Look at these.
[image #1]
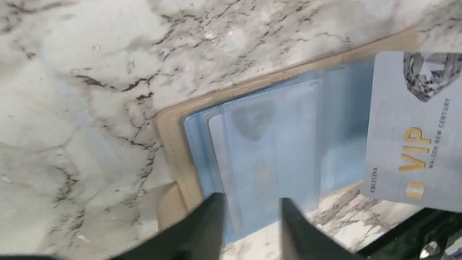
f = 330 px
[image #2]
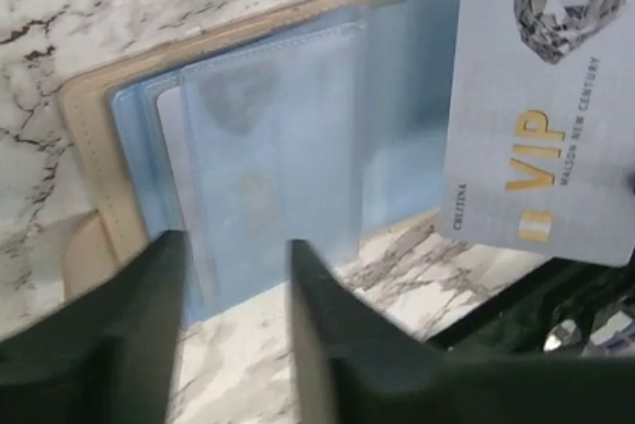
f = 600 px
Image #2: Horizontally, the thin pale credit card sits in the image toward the right.
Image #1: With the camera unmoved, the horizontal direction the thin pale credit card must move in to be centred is left.
